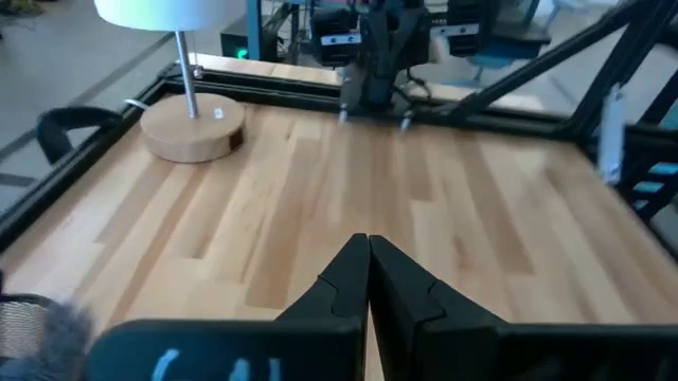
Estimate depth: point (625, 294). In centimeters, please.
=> Roughly 36.6 centimeters
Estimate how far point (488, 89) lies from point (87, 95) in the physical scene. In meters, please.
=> Roughly 2.538 meters
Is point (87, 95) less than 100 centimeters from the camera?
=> No
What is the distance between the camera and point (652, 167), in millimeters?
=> Roughly 628 millimeters
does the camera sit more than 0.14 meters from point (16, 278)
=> Yes
